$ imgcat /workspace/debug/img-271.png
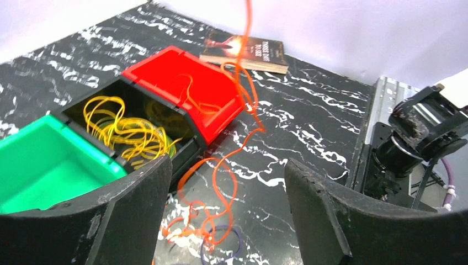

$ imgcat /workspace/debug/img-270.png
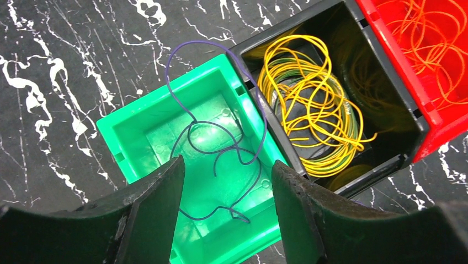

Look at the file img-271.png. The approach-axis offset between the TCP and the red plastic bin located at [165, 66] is 313 mm.
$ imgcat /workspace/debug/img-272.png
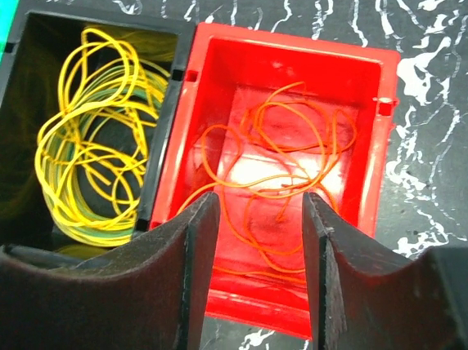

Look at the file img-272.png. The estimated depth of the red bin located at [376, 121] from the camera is 194 mm.
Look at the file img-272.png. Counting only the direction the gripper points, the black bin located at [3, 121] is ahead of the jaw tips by 78 mm.
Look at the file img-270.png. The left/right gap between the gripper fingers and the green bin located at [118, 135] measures 89 mm to the left.
